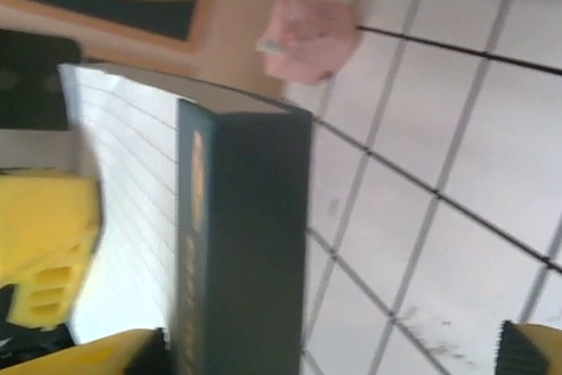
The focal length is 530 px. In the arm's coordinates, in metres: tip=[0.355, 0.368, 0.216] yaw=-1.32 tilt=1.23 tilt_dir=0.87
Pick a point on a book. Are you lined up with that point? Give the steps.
Book: pixel (237, 289)
Where the gripper would land if it went straight down: (334, 355)
Error right in the image: about 0.019 m, ignoring height (the point only appears left of the landing spot because of the viewpoint)
Error up in the image: about 0.006 m
Image right, in the arm's axes = (cos(yaw), sin(yaw)) = (cos(-1.32), sin(-1.32)) = (0.248, -0.969)
Image up, in the arm's axes = (-sin(yaw), cos(yaw)) = (0.969, 0.248)
Move = error right * image right + error up * image up = 0.019 * (0.248, -0.969) + 0.006 * (0.969, 0.248) = (0.011, -0.017) m
Target = tip + move = (0.355, 0.368) + (0.011, -0.017) = (0.366, 0.351) m
Length of the move = sqrt(0.011^2 + (-0.017)^2) = 0.02025 m
Lined up (within 0.02 m)? 0.02025 >= 0.02, so no
